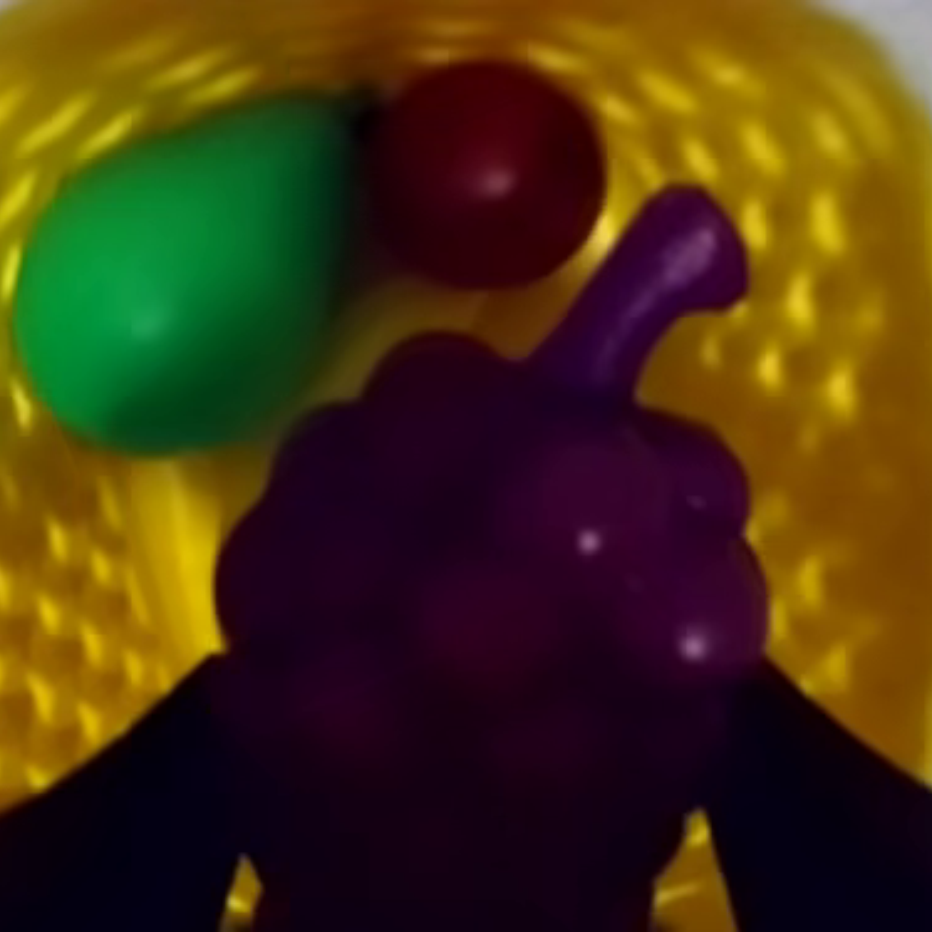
### Does the small red fruit measure wider than 10 centimeters across?
no

